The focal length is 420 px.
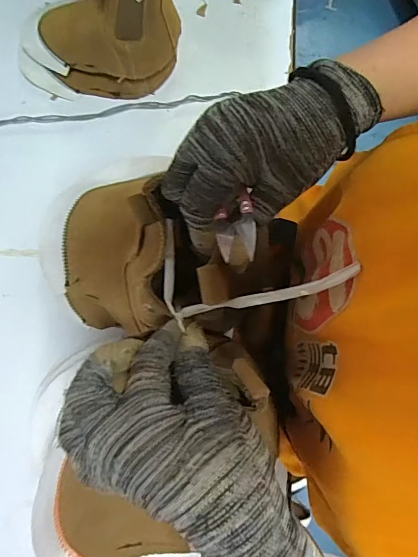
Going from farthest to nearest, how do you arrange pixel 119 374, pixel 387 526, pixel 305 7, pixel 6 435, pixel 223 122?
pixel 305 7
pixel 6 435
pixel 119 374
pixel 223 122
pixel 387 526

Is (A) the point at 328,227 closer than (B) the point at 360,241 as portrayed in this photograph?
No

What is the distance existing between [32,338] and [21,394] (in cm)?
8.0

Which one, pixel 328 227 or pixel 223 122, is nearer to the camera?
pixel 223 122

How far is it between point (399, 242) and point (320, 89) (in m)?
0.11

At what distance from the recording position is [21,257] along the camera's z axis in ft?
2.08

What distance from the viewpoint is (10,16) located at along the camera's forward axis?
2.271ft

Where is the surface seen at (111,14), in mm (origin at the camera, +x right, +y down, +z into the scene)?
(-133, -361, 556)

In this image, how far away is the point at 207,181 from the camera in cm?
23.9

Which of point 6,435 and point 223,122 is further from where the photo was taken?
point 6,435

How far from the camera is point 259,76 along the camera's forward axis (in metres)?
0.66

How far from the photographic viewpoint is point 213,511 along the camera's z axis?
21.5 centimetres

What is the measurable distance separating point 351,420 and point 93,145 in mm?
578

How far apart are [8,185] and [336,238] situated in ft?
1.85

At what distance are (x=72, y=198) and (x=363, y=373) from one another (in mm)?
362

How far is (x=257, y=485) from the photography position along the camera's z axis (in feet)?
0.73

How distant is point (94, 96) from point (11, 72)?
144 millimetres

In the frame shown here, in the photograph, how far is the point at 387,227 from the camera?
228 millimetres

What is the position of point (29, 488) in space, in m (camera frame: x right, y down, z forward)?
(-0.245, 0.287, 0.606)

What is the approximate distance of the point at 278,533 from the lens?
0.22 m

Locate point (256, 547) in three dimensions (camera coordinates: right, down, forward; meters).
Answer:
(0.024, 0.134, 0.216)

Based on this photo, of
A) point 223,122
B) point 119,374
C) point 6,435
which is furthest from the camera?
point 6,435

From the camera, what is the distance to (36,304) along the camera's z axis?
62.7cm
